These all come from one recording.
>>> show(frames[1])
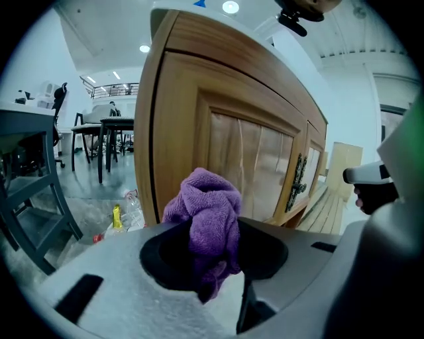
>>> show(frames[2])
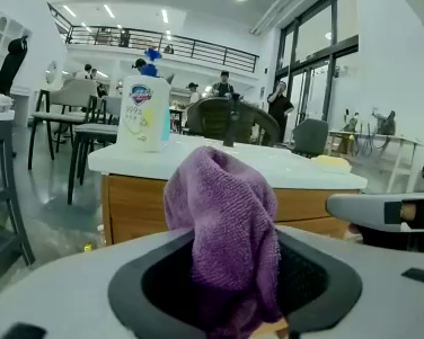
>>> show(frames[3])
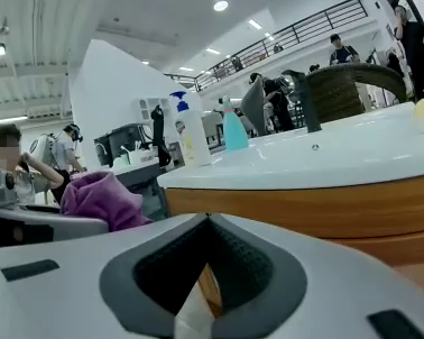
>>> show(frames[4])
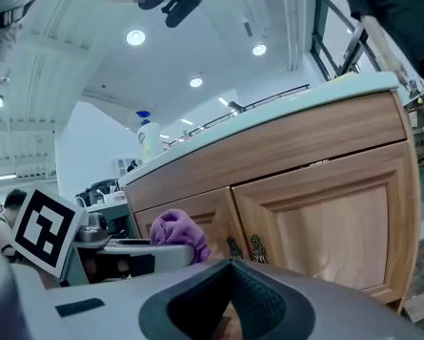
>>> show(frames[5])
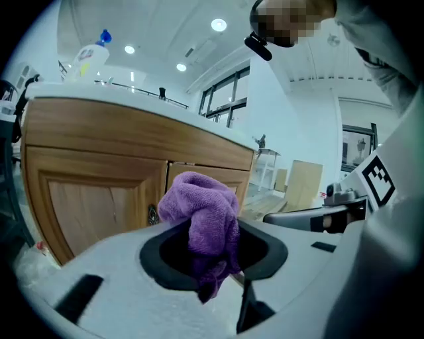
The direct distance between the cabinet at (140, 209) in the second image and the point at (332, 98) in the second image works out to 3.811 metres.
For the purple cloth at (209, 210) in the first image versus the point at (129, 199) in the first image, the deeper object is the point at (129, 199) in the first image.
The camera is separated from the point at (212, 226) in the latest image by 0.062 metres.
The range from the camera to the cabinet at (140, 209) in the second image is 0.273 metres.
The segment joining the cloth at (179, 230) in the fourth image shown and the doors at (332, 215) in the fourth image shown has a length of 0.207 metres.
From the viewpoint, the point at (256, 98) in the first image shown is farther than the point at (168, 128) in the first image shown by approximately 0.024 metres.
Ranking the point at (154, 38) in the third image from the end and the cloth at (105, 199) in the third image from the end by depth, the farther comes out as the point at (154, 38) in the third image from the end.
